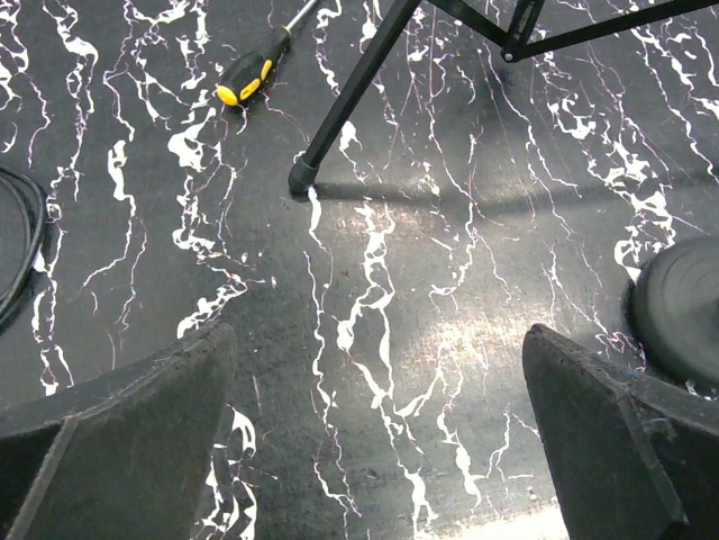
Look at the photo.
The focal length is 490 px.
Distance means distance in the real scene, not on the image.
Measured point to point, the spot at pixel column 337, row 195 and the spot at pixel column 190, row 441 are 27.2 cm apart.
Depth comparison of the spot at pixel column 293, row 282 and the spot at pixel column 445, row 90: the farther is the spot at pixel column 445, row 90.
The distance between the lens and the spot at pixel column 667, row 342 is 31.1 cm.
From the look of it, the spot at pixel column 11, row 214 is 36.5 cm from the camera.
